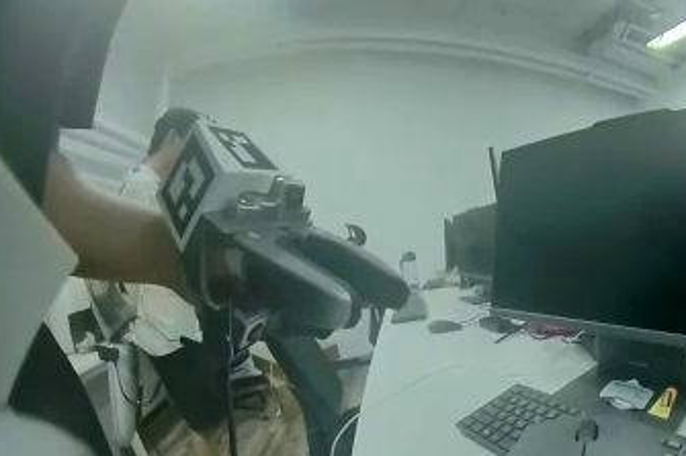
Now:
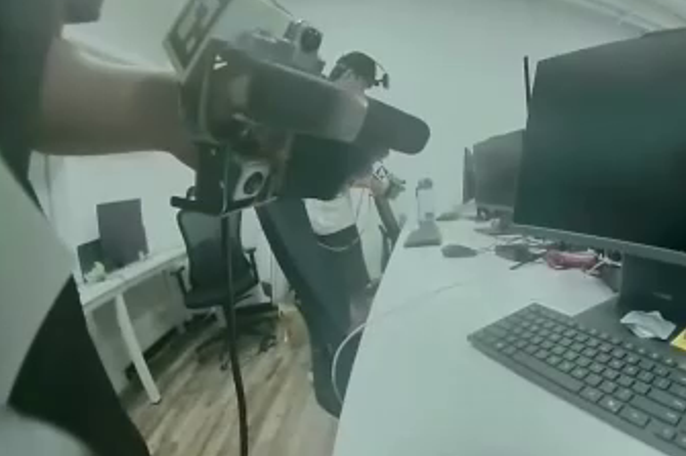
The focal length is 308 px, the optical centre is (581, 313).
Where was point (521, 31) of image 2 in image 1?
[488, 102]
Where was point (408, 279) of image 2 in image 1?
[397, 363]
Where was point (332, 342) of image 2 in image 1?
[328, 425]
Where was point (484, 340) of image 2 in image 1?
[471, 427]
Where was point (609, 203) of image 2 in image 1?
[578, 286]
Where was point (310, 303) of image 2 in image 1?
[302, 386]
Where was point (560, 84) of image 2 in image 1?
[524, 174]
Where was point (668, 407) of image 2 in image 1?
out of view
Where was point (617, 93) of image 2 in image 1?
[577, 180]
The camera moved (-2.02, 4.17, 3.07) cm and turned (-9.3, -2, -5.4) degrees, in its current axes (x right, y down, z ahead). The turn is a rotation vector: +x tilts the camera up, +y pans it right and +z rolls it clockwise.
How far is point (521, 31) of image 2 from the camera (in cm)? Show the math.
Match in image 1: (488, 102)
Lens distortion: too large to triangulate
Estimated depth ≈ 233.0 cm
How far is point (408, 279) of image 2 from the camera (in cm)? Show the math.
Match in image 1: (397, 363)
Lens distortion: too large to triangulate
Estimated depth ≈ 68.1 cm
